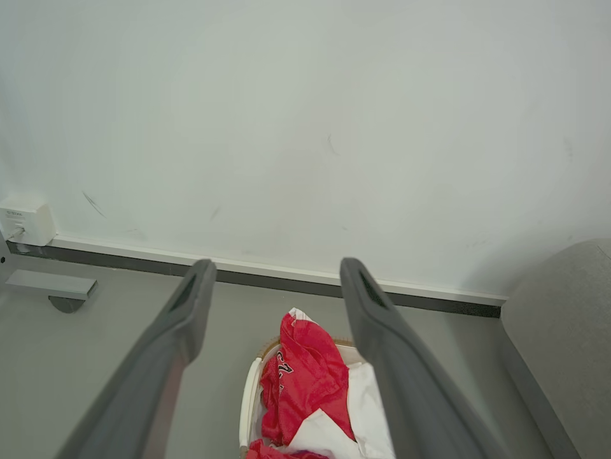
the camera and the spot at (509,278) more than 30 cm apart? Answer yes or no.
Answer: Yes
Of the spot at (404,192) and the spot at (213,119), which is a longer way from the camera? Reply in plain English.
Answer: Given the spot at (404,192) and the spot at (213,119), the farther one from the lens is the spot at (404,192).
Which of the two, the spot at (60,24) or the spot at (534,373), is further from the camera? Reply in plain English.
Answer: Seen from the camera, of the spot at (60,24) and the spot at (534,373) the further one is the spot at (534,373).
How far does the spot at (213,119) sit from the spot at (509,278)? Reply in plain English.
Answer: A straight line from the spot at (509,278) to the spot at (213,119) would be 76.4 cm long.
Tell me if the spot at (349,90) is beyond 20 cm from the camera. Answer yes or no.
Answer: Yes
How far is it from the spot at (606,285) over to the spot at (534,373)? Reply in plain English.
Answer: The 3D distance between the spot at (606,285) and the spot at (534,373) comes to 19.3 cm.
